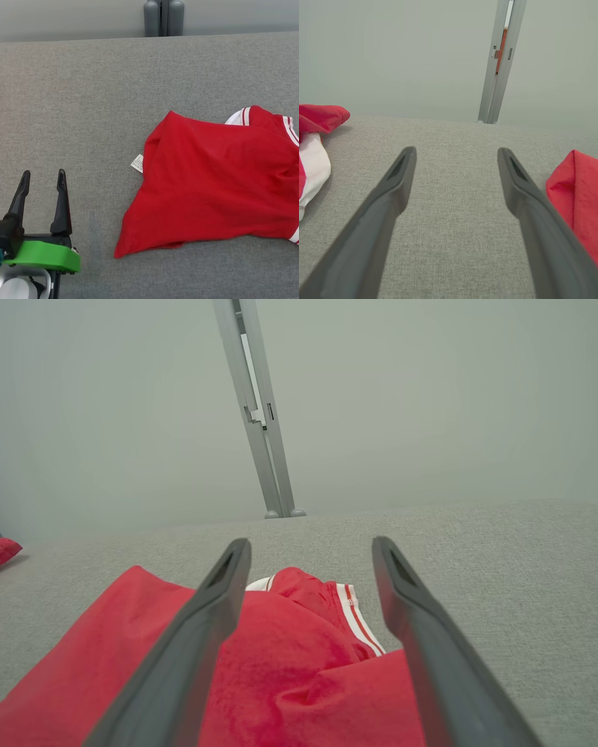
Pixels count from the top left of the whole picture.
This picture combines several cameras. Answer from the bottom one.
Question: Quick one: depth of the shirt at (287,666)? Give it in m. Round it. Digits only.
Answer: 0.21

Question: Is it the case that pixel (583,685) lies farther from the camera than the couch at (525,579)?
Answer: no

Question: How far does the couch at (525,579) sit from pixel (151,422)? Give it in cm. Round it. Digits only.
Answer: 78

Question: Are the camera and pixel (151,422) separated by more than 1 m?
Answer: no

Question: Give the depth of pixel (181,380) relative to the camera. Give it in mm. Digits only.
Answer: 672

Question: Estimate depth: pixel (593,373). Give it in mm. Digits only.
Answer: 539

